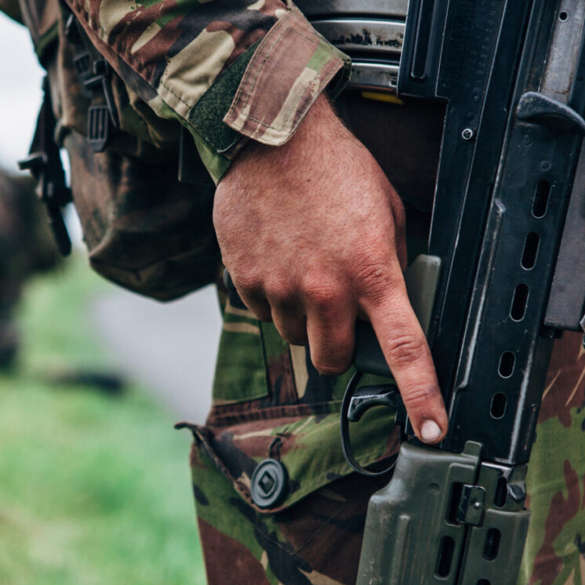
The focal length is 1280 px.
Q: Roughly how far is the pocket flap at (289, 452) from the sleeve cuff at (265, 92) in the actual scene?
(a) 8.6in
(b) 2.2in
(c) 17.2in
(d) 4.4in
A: a
